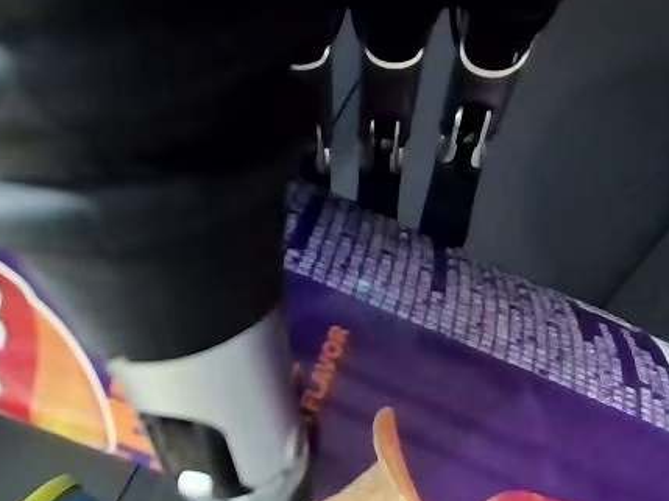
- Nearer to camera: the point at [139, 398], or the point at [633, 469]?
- The point at [139, 398] is the nearer one.
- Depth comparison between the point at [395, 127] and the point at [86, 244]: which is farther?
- The point at [395, 127] sits farther back.
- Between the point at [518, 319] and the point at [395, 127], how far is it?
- Close to 61 mm.
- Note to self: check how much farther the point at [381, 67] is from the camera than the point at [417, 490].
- Around 21 mm, I think.
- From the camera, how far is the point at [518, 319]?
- Somewhere near 106 mm.
